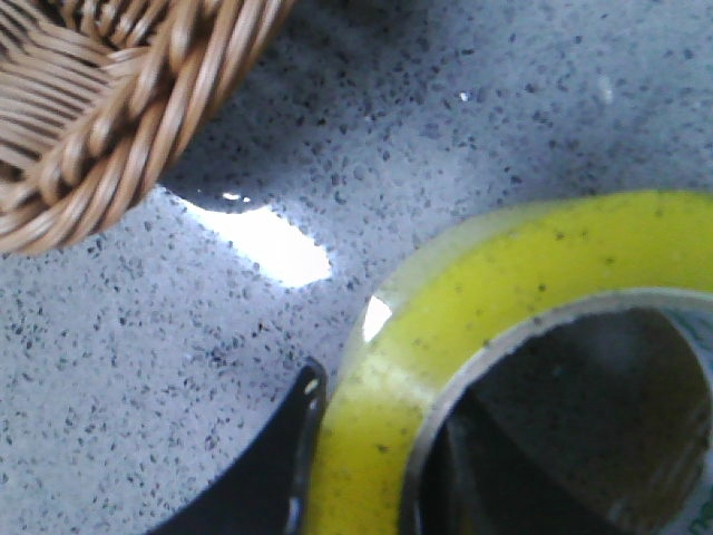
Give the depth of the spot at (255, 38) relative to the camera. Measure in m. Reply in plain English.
It's about 0.09 m away.
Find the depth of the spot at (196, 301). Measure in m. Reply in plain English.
Estimated at 0.16 m.
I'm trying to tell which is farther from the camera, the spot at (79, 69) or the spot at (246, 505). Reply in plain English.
That's the spot at (79, 69).
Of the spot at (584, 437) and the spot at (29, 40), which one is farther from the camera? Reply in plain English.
That would be the spot at (584, 437).
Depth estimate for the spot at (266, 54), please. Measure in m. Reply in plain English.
0.15 m or so.
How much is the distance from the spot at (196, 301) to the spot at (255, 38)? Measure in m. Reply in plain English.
Looks like 0.09 m.
